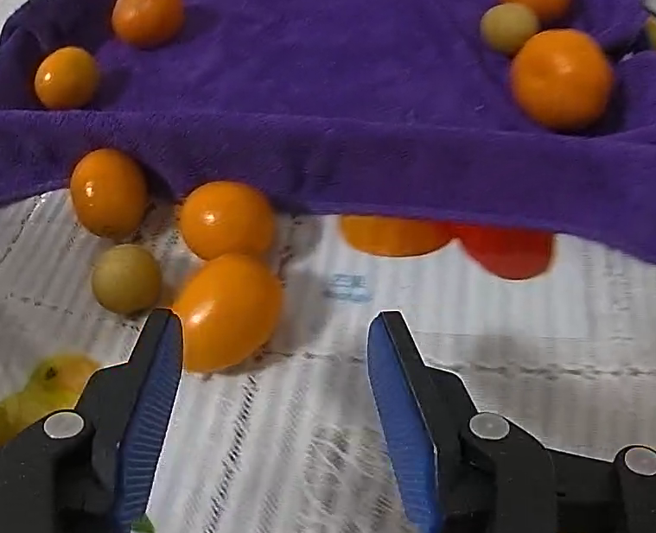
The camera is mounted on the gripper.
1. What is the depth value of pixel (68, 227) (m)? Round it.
I'd estimate 0.21 meters.
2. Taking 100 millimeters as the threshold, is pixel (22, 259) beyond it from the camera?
Yes
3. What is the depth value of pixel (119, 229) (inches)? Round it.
Approximately 8 inches.
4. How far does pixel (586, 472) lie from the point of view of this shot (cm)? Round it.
7 centimeters from the camera.
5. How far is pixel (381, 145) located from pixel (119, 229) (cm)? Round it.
I get 11 centimeters.
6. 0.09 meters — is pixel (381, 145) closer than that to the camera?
No
